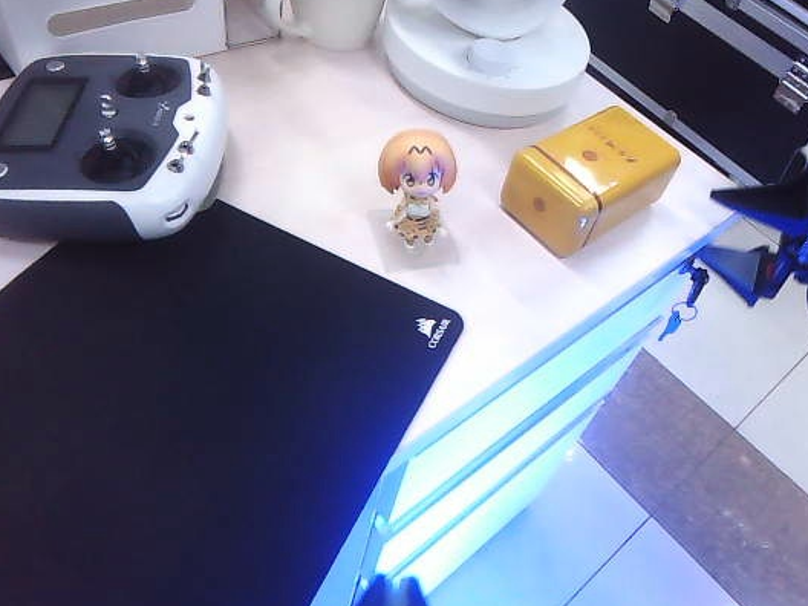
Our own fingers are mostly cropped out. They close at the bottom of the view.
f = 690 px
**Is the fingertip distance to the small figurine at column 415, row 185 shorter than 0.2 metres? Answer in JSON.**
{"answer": false}

